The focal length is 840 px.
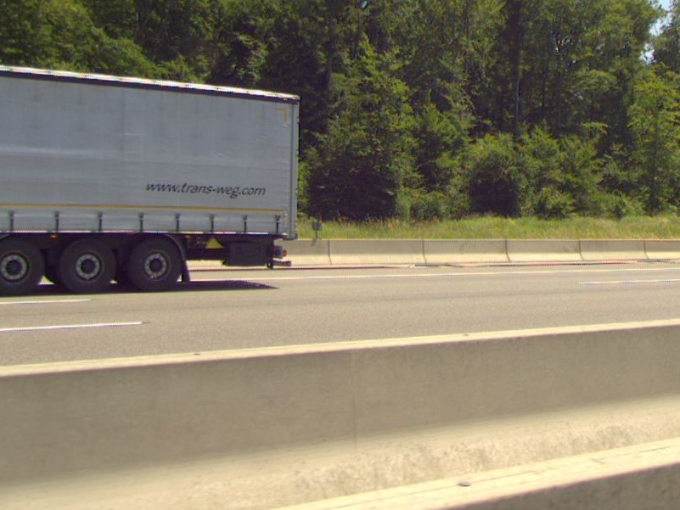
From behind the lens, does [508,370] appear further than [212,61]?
No

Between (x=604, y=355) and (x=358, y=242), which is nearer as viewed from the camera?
(x=604, y=355)

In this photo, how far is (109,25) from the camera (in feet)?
201

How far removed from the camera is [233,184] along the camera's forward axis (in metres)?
17.4

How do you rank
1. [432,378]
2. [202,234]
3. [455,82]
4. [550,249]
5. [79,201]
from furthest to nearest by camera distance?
[455,82] → [550,249] → [202,234] → [79,201] → [432,378]

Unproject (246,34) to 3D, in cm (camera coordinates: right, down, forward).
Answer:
(-878, -2014, 7894)

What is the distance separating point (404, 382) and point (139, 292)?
40.1ft

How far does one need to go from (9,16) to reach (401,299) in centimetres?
3614

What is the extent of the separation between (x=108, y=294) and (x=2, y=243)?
2.31m

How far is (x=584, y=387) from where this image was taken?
15.8 ft

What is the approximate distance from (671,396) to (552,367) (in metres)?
1.01

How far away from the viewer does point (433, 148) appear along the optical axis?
195 feet

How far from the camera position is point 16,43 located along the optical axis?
144 ft

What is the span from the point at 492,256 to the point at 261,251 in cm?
1092

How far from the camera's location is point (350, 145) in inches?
736

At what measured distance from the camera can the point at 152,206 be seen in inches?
653

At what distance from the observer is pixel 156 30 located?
64800 mm

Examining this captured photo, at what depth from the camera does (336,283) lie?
1784cm

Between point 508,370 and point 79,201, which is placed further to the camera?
point 79,201

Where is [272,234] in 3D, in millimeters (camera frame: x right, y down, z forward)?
(-1449, -443, 18300)

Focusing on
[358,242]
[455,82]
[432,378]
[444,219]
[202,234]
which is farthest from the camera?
[455,82]

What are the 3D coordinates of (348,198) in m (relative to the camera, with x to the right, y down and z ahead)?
(0.21, -1.23, 18.73)

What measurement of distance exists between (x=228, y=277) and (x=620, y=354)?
43.1 ft
